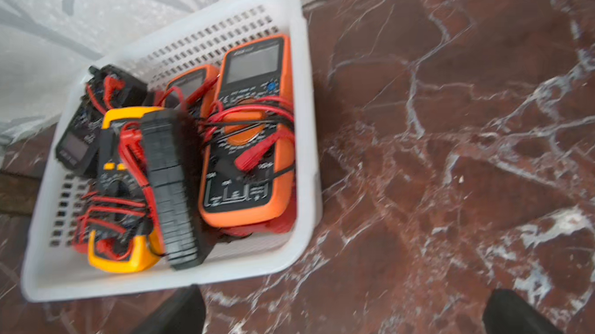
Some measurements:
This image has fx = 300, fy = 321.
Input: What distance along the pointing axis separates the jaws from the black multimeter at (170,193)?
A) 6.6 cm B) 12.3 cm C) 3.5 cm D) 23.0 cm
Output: B) 12.3 cm
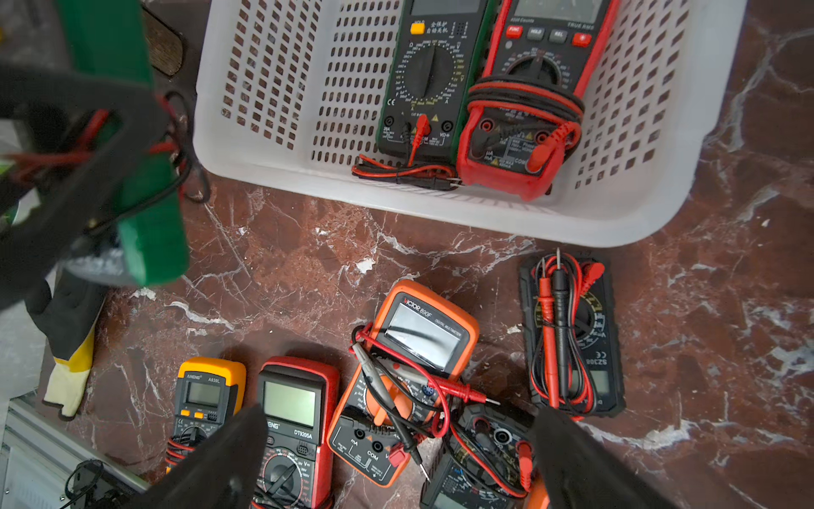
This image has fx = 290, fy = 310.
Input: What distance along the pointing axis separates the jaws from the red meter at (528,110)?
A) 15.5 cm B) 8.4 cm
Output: A) 15.5 cm
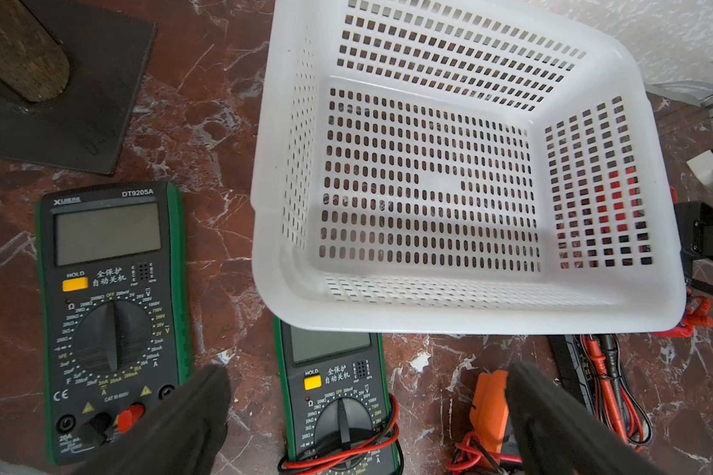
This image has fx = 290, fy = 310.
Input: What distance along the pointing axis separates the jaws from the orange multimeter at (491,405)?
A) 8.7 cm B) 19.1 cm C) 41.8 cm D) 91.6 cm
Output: A) 8.7 cm
